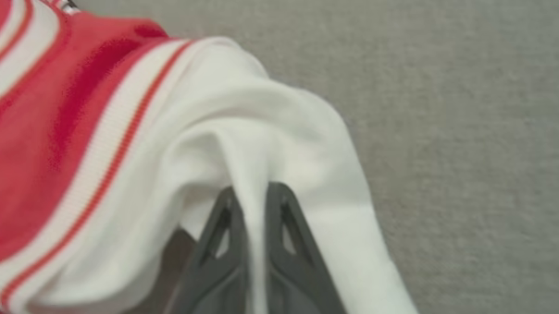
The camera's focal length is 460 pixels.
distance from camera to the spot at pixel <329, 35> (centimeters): 18.5
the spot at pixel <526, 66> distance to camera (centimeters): 16.2
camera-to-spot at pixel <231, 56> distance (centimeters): 11.3
